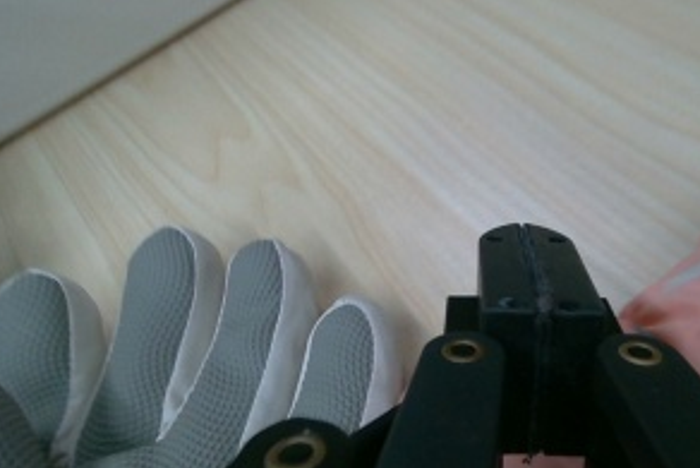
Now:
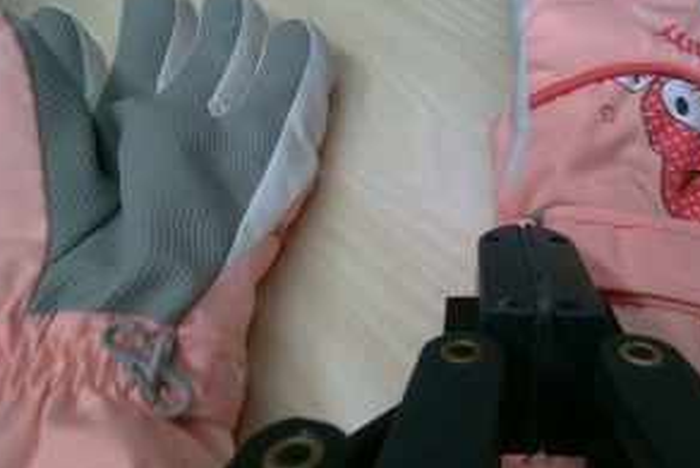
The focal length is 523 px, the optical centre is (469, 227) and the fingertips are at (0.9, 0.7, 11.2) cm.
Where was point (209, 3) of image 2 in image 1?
[239, 273]
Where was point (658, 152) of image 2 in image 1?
out of view
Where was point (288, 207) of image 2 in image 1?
out of view
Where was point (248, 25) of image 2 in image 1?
[288, 306]
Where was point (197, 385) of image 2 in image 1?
out of view
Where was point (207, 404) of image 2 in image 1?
out of view
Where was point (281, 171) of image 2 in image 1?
out of view
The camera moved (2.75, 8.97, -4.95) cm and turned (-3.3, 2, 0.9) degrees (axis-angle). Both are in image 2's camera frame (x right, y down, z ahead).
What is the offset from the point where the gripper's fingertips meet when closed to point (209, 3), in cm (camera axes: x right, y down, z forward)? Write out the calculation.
Match in image 1: (239, 273)
Lens distortion: small
Corrected for the turn = (239, 273) rotated by (3.3, -2, -0.9) degrees = (218, 247)
Disparity in y = 247 − 3 = 244 px
Pixels from centre = 247 − 227 = 20 px
Depth = (focal length × move down − pixels from centre × move ahead) / disparity = (523 × 8.97 − 20 × (-4.95)) / 244 = (4691.31 − (-99)) / 244 = 4790.31 / 244 = 19.6 cm
Right of the camera = (x − centre x) × depth / focal length = (209 − 469) × 19.6 / 523 = -9.7 cm
Down from the camera = (y − centre y) × depth / focal length = (3 − 227) × 19.6 / 523 = -8.4 cm
Offset = (right, down, depth) − fingertips = (-9.7, -8.4, 19.6) − (0.9, 0.7, 11.2) = (-10.6, -9.1, 8.4) cm
Would closing now pinch that exact spot? no
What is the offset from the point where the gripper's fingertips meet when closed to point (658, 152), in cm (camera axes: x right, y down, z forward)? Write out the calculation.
Match in image 1: out of view, so can't triangulate
Estimated depth ≈ 12.9 cm
Right of the camera = (x − centre x) × depth / focal length = (658 − 469) × 12.9 / 523 = 4.7 cm
Down from the camera = (y − centre y) × depth / focal length = (152 − 227) × 12.9 / 523 = -1.8 cm
Offset = (right, down, depth) − fingertips = (4.7, -1.8, 12.9) − (0.9, 0.7, 11.2) = (3.8, -2.5, 1.7) cm
Would closing now pinch that exact spot? no
